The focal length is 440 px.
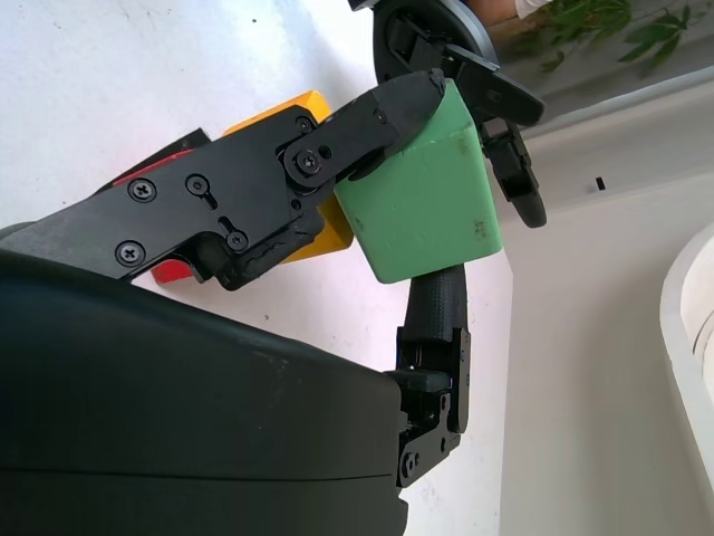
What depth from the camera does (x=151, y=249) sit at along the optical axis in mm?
71

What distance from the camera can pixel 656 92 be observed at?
1.27 meters

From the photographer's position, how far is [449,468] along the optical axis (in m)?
0.47

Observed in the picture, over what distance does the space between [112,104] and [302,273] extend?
0.15 meters

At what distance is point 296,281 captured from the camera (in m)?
0.29

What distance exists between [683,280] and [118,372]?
0.91 metres

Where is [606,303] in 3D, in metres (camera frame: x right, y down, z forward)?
(0.514, 0.072, 0.932)

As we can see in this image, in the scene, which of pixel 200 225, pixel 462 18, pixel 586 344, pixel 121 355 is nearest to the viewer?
pixel 121 355

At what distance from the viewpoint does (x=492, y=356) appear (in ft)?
2.24

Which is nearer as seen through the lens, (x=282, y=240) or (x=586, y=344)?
(x=282, y=240)

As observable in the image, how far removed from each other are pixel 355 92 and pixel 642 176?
0.99 m

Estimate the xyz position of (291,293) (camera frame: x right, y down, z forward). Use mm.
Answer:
(-49, 16, 288)

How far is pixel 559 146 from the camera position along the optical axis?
4.445 feet

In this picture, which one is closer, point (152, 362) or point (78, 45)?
point (152, 362)

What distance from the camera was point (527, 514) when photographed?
2.393ft

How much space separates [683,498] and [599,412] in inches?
6.79

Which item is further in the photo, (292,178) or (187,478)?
(292,178)

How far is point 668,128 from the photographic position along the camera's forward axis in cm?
115.8

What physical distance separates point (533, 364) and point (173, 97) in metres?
0.88

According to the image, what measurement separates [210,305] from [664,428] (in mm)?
802

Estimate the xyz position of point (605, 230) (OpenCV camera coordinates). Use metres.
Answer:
(0.579, -0.094, 1.056)

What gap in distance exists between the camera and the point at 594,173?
120.0 centimetres

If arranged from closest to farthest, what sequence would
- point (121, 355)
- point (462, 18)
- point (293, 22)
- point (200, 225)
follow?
point (121, 355) → point (200, 225) → point (462, 18) → point (293, 22)
